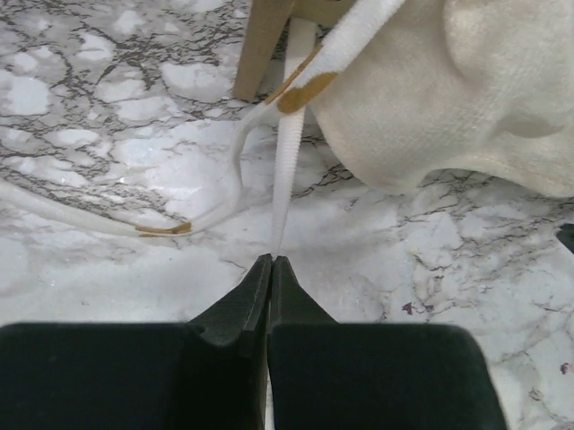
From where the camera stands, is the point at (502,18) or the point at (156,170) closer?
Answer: The point at (502,18).
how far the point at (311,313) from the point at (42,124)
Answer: 7.5 inches.
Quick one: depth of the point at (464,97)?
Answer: 4.3 inches.
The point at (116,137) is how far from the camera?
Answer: 7.8 inches.
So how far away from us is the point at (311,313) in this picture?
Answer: 3.3 inches.
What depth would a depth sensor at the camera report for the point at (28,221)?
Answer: 7.5 inches.
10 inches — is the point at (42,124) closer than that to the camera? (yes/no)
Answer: Yes.
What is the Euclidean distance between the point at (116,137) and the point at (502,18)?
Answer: 7.4 inches.
